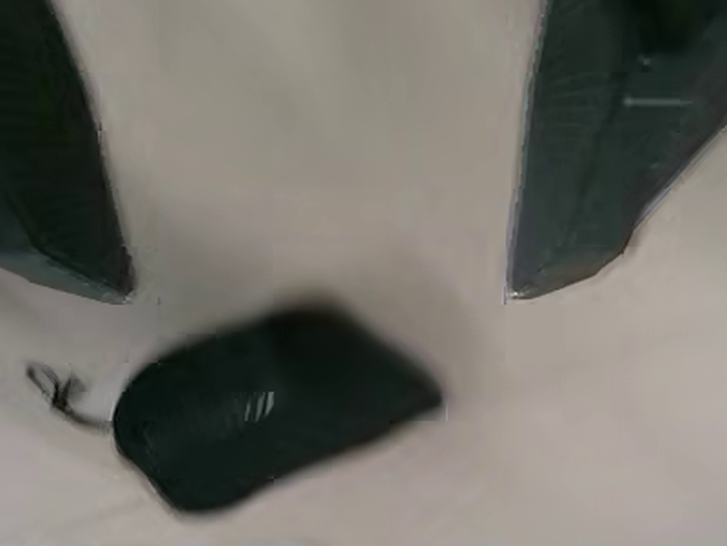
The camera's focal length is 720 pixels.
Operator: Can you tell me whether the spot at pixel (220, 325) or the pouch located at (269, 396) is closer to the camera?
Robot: pouch located at (269, 396)
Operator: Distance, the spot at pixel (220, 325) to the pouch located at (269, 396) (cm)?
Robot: 4.9
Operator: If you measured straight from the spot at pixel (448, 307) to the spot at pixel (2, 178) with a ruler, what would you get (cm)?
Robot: 17.3
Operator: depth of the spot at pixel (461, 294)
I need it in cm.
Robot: 22.5
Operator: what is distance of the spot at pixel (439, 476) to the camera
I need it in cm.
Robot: 30.6
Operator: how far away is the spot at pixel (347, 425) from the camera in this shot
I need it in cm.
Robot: 24.4
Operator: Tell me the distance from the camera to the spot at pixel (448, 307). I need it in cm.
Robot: 23.1
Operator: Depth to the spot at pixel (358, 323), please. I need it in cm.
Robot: 24.9
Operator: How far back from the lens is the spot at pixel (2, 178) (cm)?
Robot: 7.1
